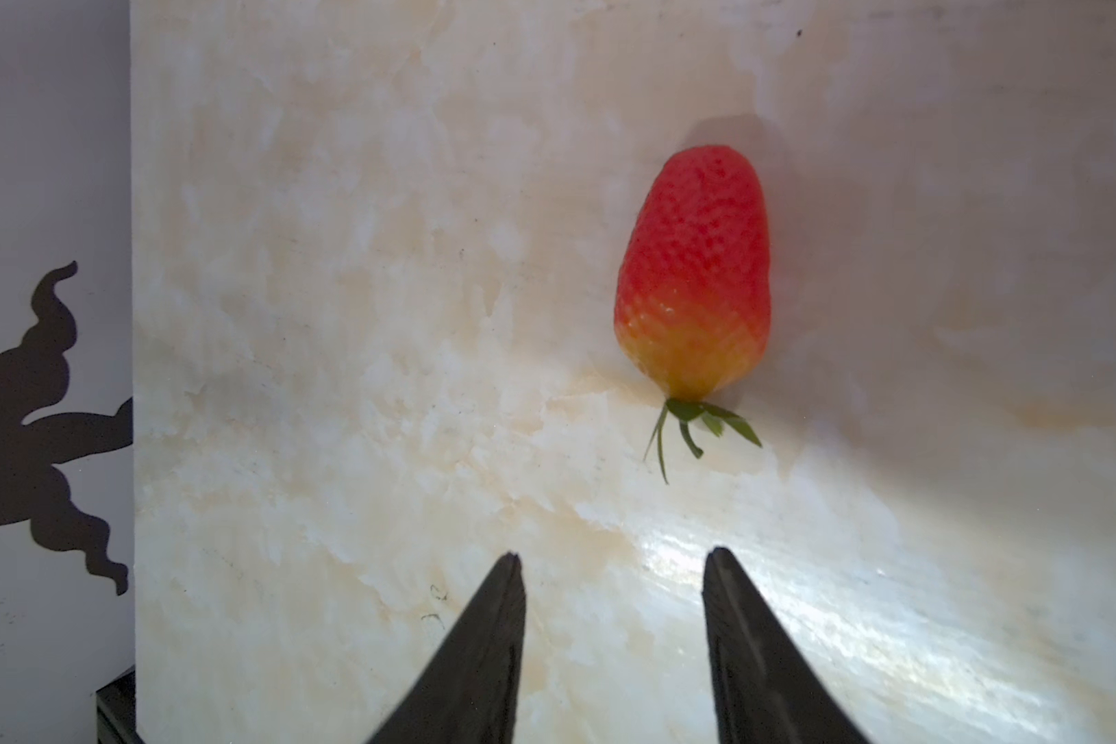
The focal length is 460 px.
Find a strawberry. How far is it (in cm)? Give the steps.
Location: (692, 311)
Opposite edges: (614, 314), (770, 314)
Span in the image = 770 - 614 = 156 px
True span ≈ 3.8 cm
Distance from the camera = focal length · true span / span in the image = 460 · 3.8 / 156 = 11.2 cm
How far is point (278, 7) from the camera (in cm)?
22.2
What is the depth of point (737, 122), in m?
0.129
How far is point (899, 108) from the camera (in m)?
0.112
